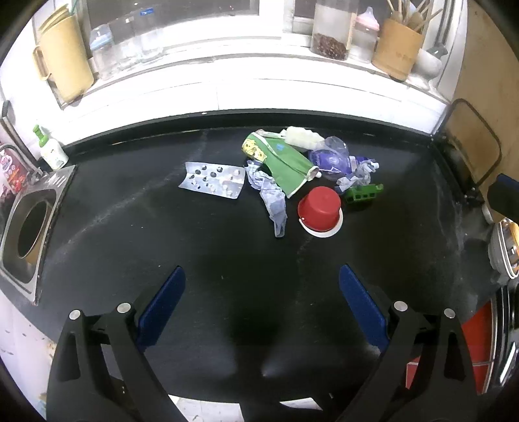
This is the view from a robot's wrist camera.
If a caption for this image read 'the blister pack is on the right, the red cup is on the left', would the caption contain an error? Answer in JSON.
=> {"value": "yes"}
Is the list [the red cup, the blister pack] already sorted by image x from largest to smallest, with x growing rightward? Answer in JSON.
=> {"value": "yes"}
